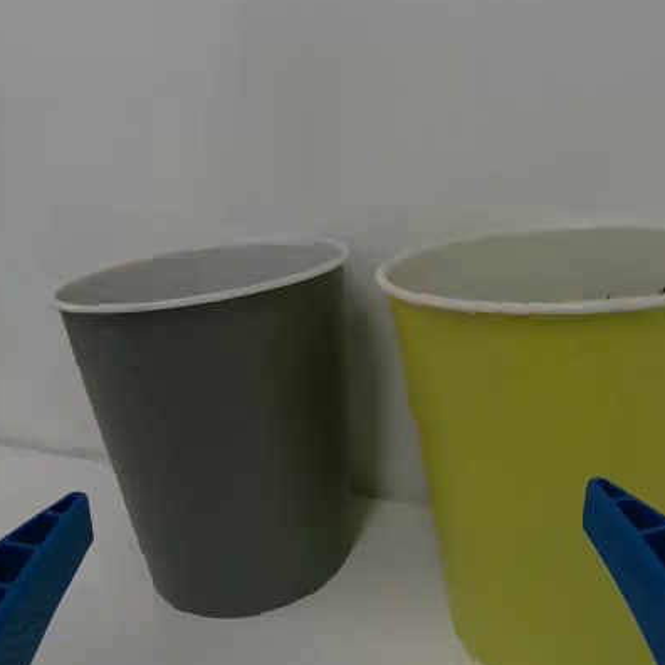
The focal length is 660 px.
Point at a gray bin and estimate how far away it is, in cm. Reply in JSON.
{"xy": [222, 415], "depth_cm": 39.6}
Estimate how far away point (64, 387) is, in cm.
71.8
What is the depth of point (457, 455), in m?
0.33
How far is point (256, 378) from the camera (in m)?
0.39
